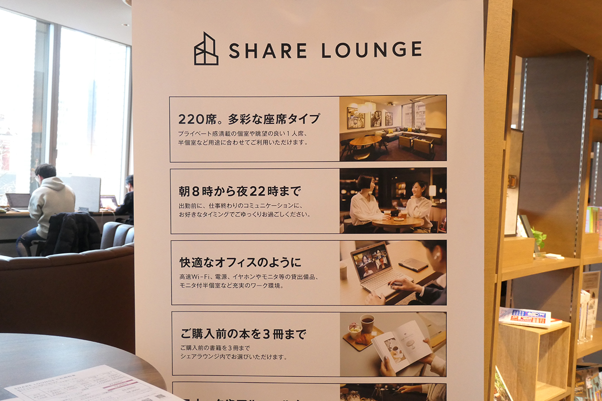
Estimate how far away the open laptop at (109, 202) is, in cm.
779.9
